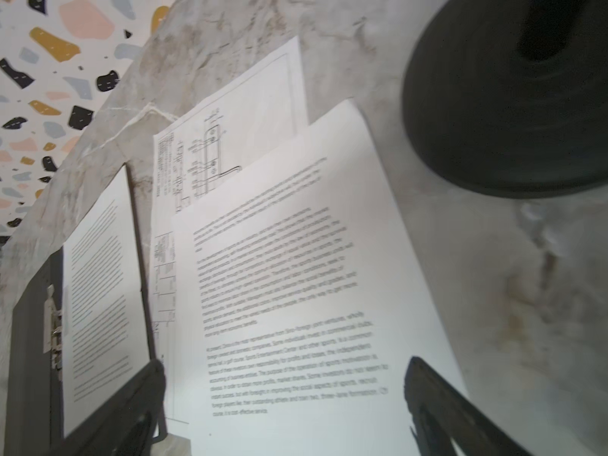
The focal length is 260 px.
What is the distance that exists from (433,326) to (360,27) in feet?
0.616

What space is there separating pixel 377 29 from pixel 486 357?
7.60 inches

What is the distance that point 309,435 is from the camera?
160mm

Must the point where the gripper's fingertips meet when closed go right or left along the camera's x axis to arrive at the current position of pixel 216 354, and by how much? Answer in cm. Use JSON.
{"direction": "left", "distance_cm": 6.5}

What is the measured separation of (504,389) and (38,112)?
688mm

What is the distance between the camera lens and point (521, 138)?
0.386 ft

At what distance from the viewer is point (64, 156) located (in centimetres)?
50.4

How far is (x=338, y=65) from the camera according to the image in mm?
188

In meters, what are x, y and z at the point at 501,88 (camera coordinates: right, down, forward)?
(0.089, -0.059, 0.122)

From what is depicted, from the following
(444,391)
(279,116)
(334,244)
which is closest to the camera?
(444,391)

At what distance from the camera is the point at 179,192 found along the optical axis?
10.31 inches

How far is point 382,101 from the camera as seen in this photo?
16.8 cm

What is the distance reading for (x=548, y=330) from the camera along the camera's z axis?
118 millimetres

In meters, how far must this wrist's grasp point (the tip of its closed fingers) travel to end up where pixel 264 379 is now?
0.103

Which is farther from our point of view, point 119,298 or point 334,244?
point 119,298

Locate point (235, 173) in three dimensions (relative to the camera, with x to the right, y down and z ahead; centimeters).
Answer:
(-6.2, -4.6, 22.5)

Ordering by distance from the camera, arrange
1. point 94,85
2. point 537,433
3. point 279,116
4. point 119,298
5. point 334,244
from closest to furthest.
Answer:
point 537,433
point 334,244
point 279,116
point 119,298
point 94,85

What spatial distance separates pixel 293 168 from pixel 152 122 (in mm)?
238

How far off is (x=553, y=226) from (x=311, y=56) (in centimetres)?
18.1

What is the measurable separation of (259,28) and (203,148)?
0.118 meters

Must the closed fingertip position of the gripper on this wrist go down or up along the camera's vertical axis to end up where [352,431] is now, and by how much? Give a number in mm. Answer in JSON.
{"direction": "down", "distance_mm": 59}

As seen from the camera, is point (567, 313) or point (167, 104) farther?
point (167, 104)

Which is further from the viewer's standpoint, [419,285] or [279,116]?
[279,116]

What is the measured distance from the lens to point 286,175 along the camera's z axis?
197mm

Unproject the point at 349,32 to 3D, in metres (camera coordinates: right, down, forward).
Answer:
(0.032, -0.133, 0.187)

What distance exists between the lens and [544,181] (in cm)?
11.4

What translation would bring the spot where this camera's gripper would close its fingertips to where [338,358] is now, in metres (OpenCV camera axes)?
(0.028, 0.024, 0.064)
